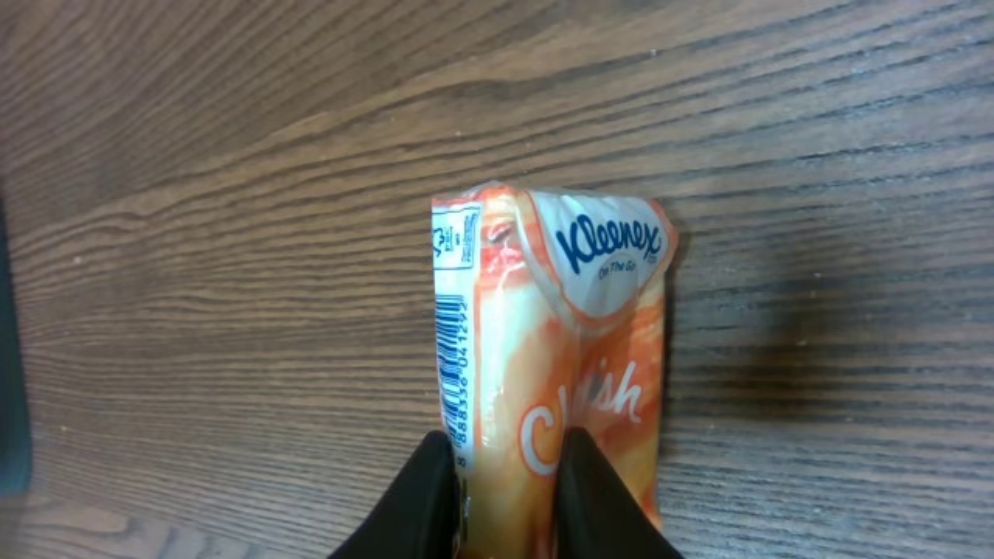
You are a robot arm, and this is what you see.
The orange tissue pack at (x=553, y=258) appears at a camera distance of 0.078 m.
The lateral offset of the orange tissue pack from the gripper fingertips is 0.009 m right.
